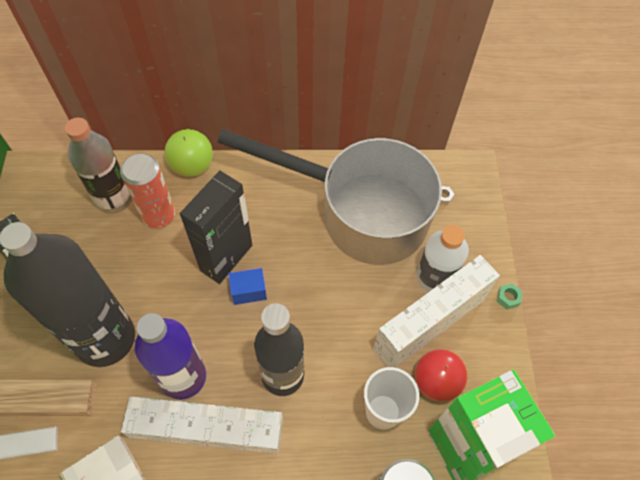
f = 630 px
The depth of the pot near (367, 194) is 102 cm.
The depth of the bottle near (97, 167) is 89 cm.
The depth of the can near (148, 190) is 89 cm.
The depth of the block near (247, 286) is 90 cm.
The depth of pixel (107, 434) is 84 cm.
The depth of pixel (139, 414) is 81 cm.
